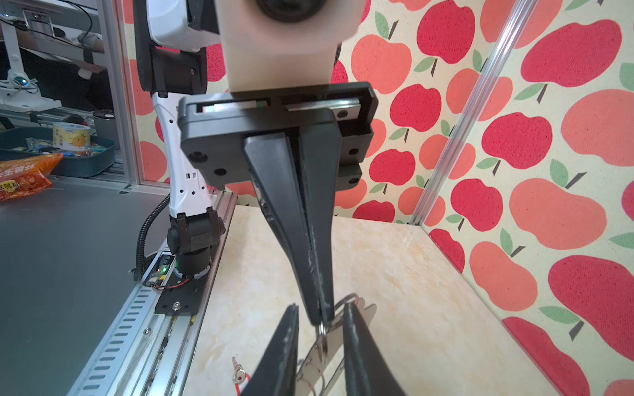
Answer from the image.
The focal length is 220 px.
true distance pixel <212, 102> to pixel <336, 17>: 2.8 in.
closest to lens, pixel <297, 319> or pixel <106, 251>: Pixel <297, 319>.
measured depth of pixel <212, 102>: 4.2 in.
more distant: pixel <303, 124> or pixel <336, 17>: Pixel <303, 124>.
